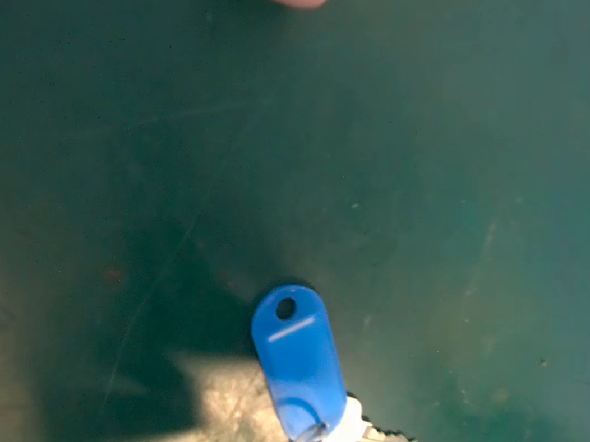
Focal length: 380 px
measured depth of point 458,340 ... 13.2cm
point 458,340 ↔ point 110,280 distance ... 11.4cm
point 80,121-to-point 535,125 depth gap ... 4.7cm
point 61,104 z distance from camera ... 7.9cm
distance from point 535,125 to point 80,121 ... 13.4cm
